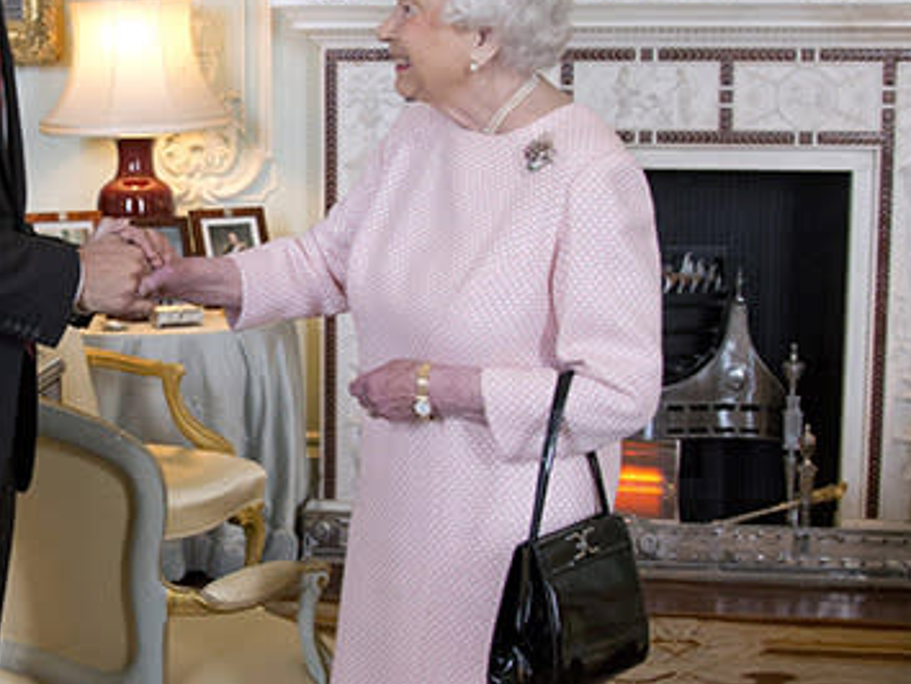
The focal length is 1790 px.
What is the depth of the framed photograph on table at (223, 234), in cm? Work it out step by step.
Opposite edges: (191, 234), (268, 229)
Real span: about 23.1 cm
Span in pixels = sqrt((268 - 191)^2 + (234 - 229)^2) = 77 px
Distance = focal length * real span / span in pixels = 1790 * 23.1 / 77 = 537.0 cm
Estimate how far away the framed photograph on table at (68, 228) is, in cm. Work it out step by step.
Opposite edges: (30, 224), (98, 224)
Real span: about 20.4 cm
Span in pixels = 98 - 30 = 68 px
Distance = focal length * real span / span in pixels = 1790 * 20.4 / 68 = 537.0 cm
